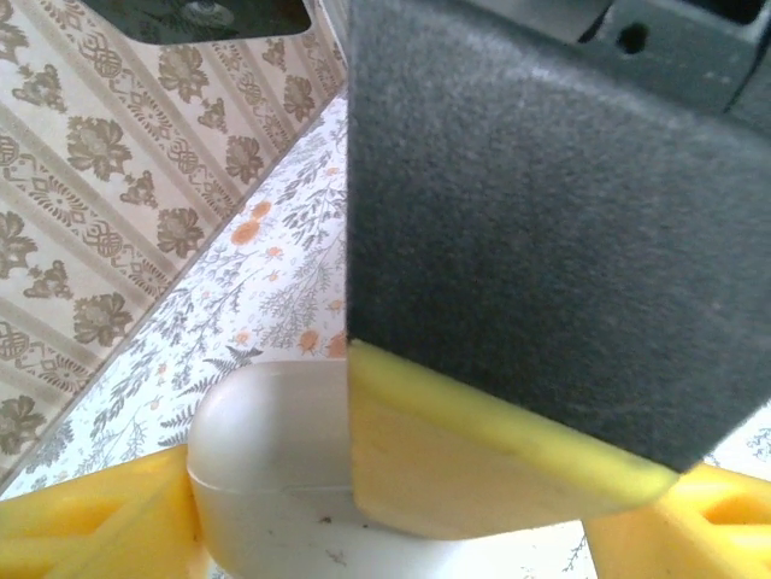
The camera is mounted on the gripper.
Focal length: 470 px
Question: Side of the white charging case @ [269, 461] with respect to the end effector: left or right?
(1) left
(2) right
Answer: 1

